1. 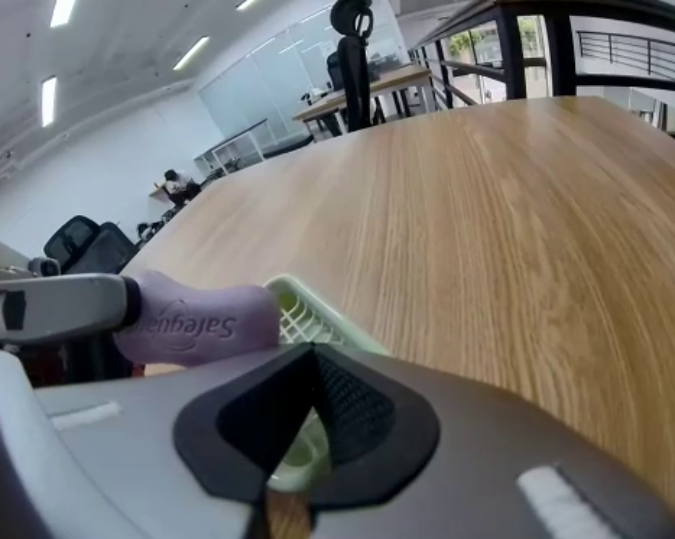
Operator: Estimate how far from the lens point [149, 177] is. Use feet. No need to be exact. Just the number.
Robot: 12
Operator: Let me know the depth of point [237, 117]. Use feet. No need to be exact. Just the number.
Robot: 14
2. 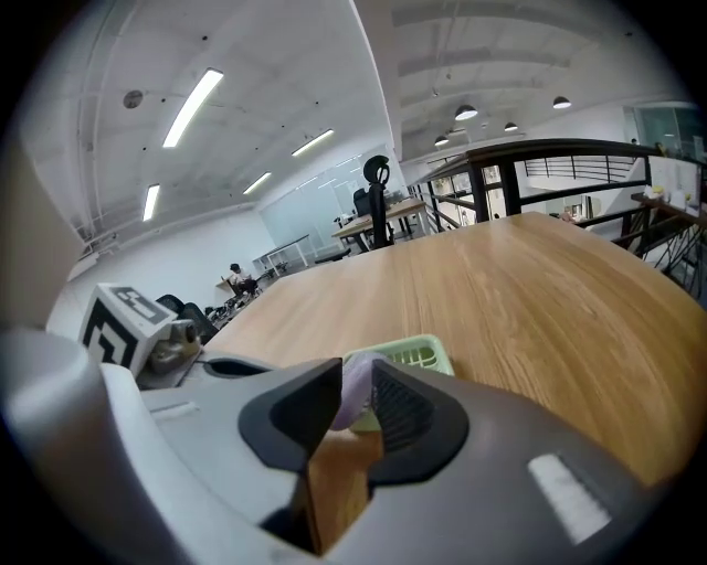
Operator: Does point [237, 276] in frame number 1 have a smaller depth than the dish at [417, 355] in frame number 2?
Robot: No
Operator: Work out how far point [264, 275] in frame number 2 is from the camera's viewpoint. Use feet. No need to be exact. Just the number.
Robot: 17
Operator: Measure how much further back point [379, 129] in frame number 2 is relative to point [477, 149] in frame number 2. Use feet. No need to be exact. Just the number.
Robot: 11
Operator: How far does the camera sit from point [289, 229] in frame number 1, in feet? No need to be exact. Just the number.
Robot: 1
